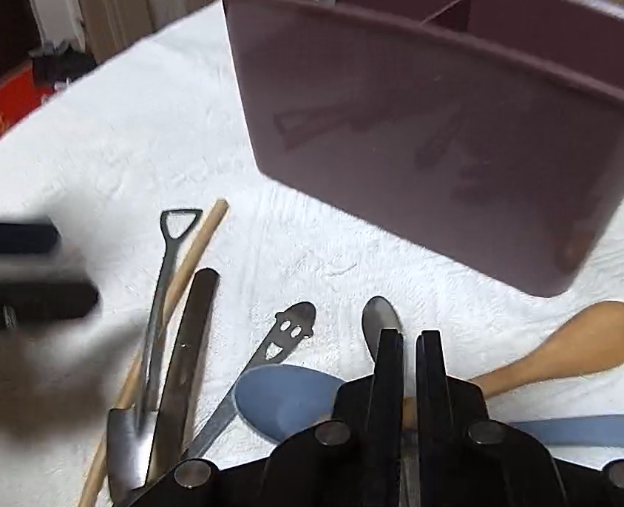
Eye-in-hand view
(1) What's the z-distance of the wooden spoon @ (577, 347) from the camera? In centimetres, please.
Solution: ~15.9 cm
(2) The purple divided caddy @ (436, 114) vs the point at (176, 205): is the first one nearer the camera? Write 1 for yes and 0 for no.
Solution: 1
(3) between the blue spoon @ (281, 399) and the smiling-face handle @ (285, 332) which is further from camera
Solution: the smiling-face handle
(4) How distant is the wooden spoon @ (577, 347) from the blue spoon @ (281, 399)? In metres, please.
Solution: ~0.117 m
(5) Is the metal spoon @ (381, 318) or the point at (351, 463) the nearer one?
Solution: the point at (351, 463)
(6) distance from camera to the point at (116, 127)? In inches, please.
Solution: ~11.9 in
